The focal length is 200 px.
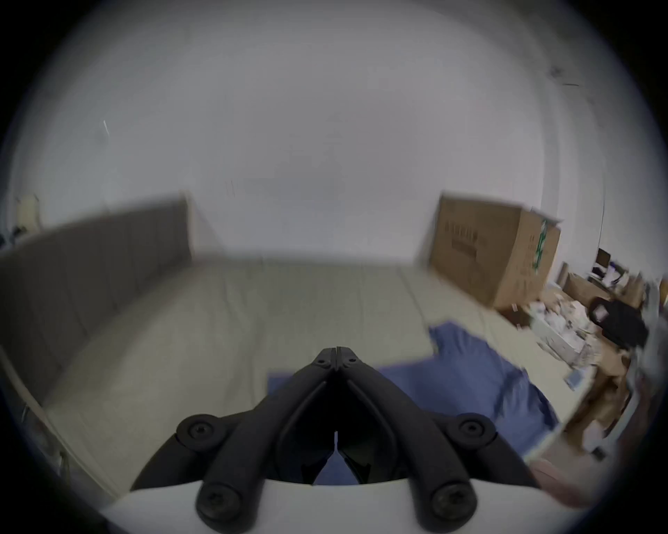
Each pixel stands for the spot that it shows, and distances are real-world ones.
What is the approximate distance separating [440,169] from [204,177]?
139.3 centimetres

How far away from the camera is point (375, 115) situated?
871 mm

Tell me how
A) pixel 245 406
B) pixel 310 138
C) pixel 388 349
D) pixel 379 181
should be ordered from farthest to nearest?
pixel 379 181 > pixel 310 138 > pixel 388 349 > pixel 245 406

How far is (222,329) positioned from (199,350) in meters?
0.089

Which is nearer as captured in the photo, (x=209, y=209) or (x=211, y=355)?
(x=211, y=355)

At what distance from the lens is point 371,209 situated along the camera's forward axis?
42.46 inches

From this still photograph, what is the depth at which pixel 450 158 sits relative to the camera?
100.1 centimetres

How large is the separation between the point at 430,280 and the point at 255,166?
42.22 inches

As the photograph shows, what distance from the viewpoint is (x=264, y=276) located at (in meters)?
0.747

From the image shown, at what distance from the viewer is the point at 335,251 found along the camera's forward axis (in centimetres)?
114.9

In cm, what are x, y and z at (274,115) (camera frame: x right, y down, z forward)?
(-31.3, -80.2, 81.3)

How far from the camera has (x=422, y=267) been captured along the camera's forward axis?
106.7 cm

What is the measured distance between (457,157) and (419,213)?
497 millimetres

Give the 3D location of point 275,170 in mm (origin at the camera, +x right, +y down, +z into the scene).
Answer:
(-306, -510, 928)

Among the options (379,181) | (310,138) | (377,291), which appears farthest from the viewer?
(379,181)

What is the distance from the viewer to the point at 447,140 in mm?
954

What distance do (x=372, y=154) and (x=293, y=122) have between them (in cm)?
46.5

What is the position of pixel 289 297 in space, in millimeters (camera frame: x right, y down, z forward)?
(-145, 96, 635)

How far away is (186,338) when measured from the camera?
1.253 feet

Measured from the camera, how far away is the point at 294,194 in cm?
99.3

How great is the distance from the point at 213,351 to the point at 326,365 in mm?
416

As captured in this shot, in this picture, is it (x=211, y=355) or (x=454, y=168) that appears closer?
(x=211, y=355)
